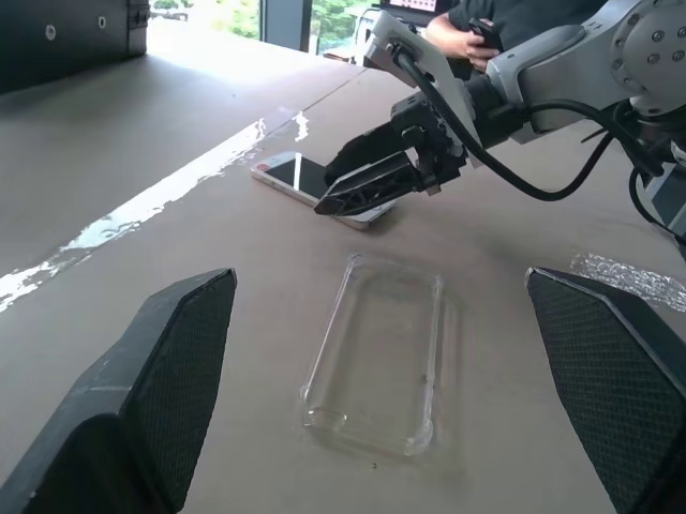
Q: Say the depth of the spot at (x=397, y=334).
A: 22.9 cm
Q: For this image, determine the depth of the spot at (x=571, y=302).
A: 8.4 cm
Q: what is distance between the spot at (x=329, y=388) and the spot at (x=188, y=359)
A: 13.3 cm
